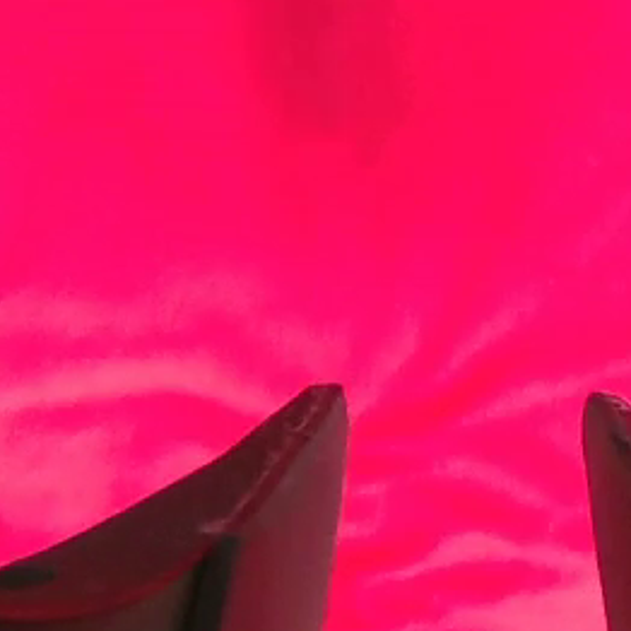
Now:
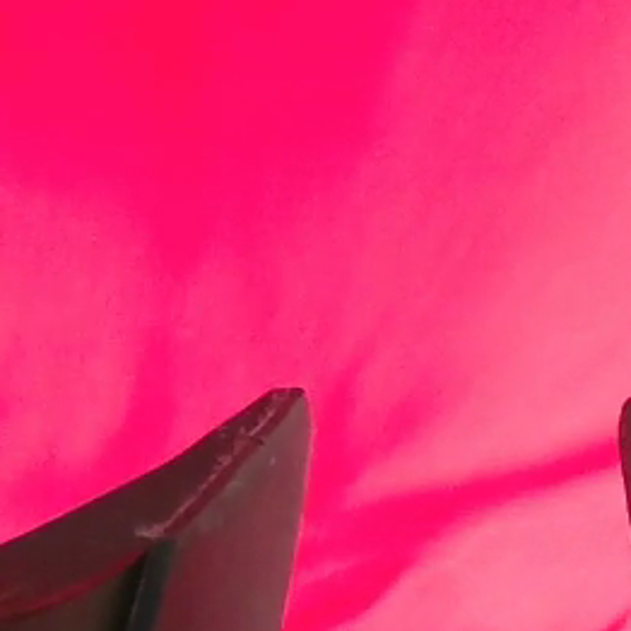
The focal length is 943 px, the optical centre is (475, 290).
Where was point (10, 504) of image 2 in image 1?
[281, 324]
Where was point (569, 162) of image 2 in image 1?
out of view
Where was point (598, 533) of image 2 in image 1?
out of view
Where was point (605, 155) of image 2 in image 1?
out of view
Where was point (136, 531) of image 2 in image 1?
on the gripper
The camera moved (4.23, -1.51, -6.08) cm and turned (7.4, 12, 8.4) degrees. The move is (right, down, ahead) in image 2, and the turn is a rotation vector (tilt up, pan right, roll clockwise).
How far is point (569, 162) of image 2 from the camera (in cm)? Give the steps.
Match in image 1: out of view, so can't triangulate
Estimated depth ~ 23.9 cm
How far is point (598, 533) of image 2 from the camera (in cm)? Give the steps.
Match in image 1: out of view, so can't triangulate
Estimated depth ~ 31.8 cm
